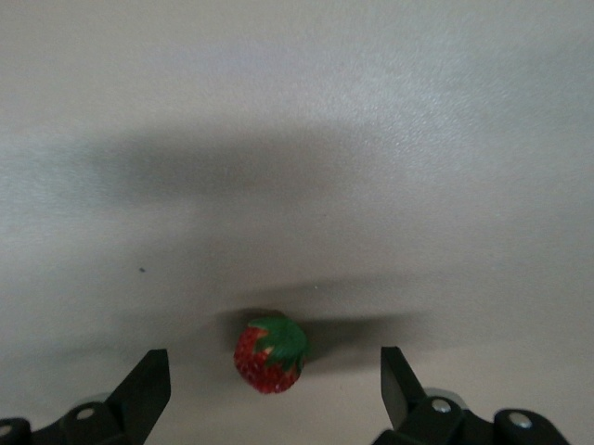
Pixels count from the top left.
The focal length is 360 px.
How far am I from the strawberry at (273, 345), measured at the fingertips, in cm? Just the number. 0.9
